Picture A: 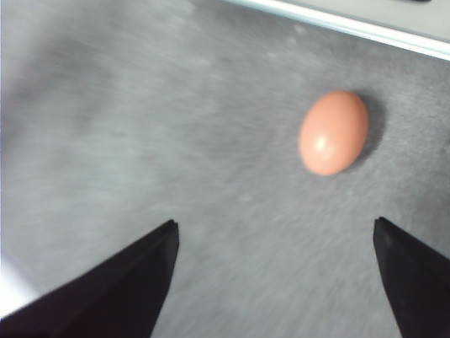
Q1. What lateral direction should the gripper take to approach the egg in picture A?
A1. Right

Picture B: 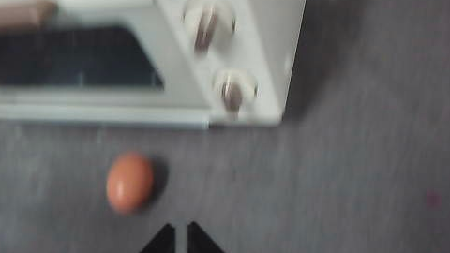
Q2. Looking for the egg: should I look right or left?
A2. Left

